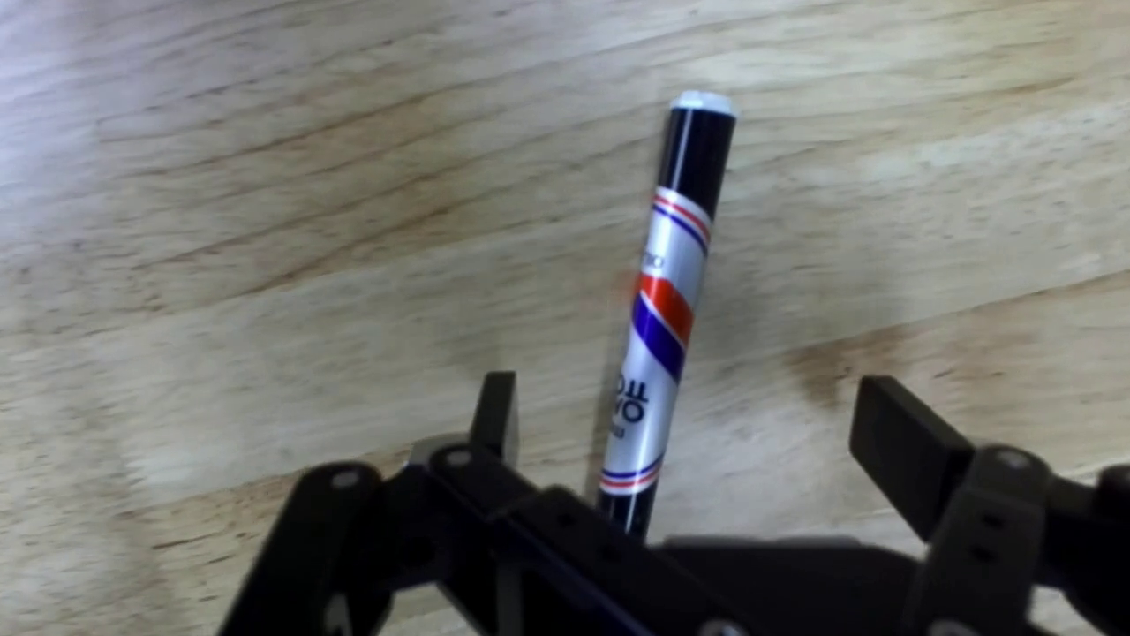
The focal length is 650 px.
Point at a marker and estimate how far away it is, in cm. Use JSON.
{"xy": [704, 117], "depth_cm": 14.9}
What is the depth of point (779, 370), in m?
0.176
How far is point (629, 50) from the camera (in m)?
0.161
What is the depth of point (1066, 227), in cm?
16.9
